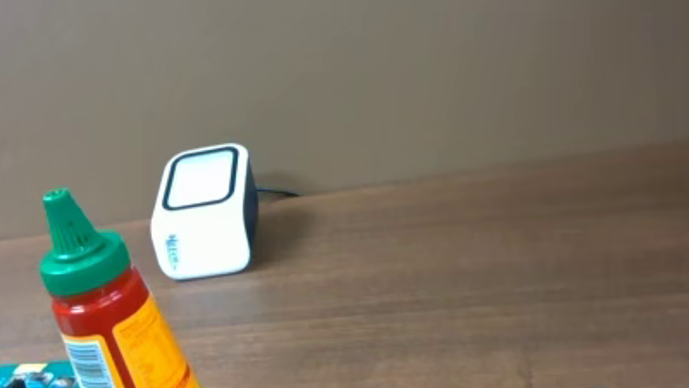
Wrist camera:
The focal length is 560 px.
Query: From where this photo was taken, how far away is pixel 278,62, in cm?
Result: 57.9 centimeters
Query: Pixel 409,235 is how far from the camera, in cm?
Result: 51.9 centimeters
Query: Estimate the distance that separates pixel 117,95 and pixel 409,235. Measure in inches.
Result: 13.8 inches
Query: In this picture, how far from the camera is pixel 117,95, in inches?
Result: 23.7 inches
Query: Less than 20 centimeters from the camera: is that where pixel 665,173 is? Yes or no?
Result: No
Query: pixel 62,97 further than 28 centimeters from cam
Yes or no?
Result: Yes
